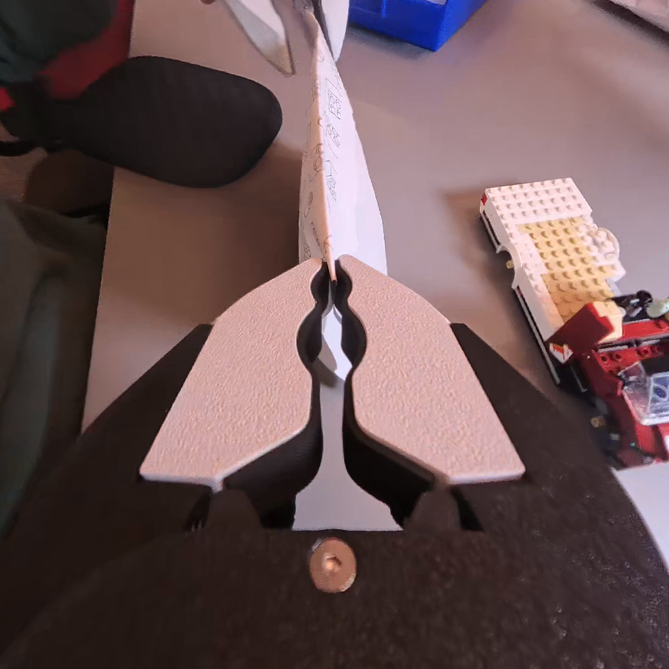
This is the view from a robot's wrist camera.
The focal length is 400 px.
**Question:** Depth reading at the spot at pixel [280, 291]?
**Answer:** 4.2in.

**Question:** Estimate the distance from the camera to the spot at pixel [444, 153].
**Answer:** 12.5in.

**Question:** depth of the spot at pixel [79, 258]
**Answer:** 11.9in.

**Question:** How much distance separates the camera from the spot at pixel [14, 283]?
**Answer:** 9.2in.

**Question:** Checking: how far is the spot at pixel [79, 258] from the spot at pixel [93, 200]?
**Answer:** 5.3in.

